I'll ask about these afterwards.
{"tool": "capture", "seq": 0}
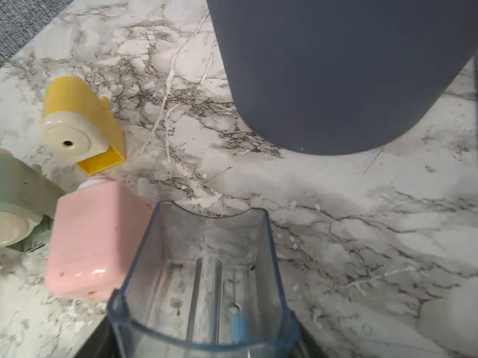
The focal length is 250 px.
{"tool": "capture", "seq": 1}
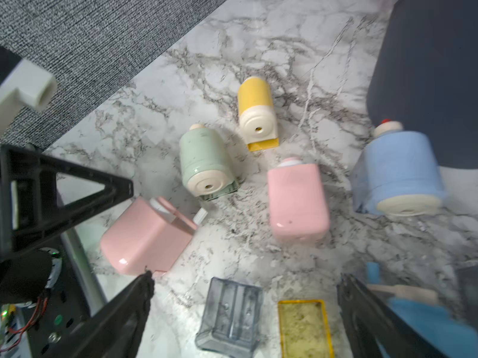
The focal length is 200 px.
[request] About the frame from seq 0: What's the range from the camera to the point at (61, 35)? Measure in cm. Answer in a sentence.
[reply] Its depth is about 43.0cm.
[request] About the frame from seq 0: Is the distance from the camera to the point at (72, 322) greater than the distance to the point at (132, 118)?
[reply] No
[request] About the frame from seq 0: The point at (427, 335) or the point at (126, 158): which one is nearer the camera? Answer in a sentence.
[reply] The point at (427, 335) sits closer.
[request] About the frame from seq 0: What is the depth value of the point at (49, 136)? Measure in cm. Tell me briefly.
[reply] About 19.7cm.
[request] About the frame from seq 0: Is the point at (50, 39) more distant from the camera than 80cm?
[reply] No
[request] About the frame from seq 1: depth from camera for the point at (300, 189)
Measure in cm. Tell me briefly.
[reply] About 19.0cm.
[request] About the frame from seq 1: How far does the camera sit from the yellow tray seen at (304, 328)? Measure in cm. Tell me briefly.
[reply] 20.9cm.
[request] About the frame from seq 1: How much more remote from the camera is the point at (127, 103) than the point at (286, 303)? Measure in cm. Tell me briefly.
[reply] Roughly 22.6cm.
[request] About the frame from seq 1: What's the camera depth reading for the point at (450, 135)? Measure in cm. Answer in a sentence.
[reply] The camera is 19.7cm from the point at (450, 135).
